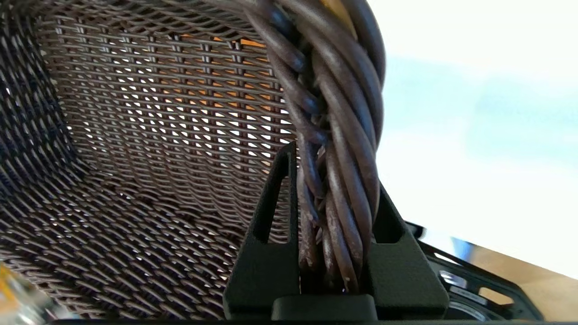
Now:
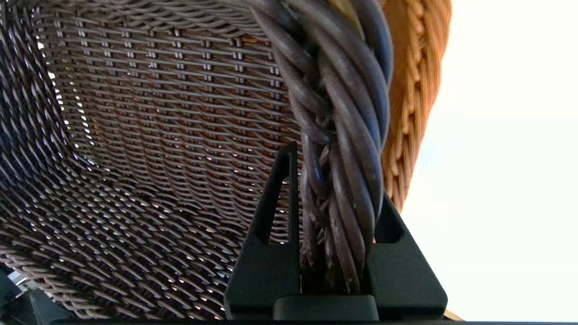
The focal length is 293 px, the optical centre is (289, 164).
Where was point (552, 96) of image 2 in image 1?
[394, 33]
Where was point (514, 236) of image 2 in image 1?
[400, 140]
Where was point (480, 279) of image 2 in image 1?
[390, 184]
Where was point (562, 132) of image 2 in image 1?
[405, 56]
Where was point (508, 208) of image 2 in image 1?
[391, 118]
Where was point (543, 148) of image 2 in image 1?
[399, 68]
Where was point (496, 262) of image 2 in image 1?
[395, 166]
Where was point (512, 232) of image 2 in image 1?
[399, 137]
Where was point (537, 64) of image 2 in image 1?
[381, 14]
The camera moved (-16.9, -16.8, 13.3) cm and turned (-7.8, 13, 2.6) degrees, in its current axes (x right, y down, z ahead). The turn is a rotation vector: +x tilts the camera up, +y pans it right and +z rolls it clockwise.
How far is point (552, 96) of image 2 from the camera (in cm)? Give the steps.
Same point in image 1: (394, 33)
Lens distortion: small
Without the rotation = (394, 33) rotated by (7.8, -13, -2.6) degrees = (321, -13)
Parallax in x = 321 − 552 = -231 px
Pixels from centre = 321 − 289 = 32 px
Depth = (focal length × move right − pixels from centre × move ahead) / parallax = (293 × (-16.9) − 32 × 13.3) / (-231) = (-4951.7 − 425.6) / (-231) = -5377.3 / (-231) = 23.3 cm
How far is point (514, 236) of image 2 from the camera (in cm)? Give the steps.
Same point in image 1: (400, 140)
Lens distortion: small
Without the rotation = (400, 140) rotated by (7.8, -13, -2.6) degrees = (328, 98)
Parallax in x = 328 − 514 = -186 px
Pixels from centre = 328 − 289 = 39 px
Depth = (focal length × move right − pixels from centre × move ahead) / parallax = (293 × (-16.9) − 39 × 13.3) / (-186) = (-4951.7 − 518.7) / (-186) = -5470.4 / (-186) = 29.4 cm
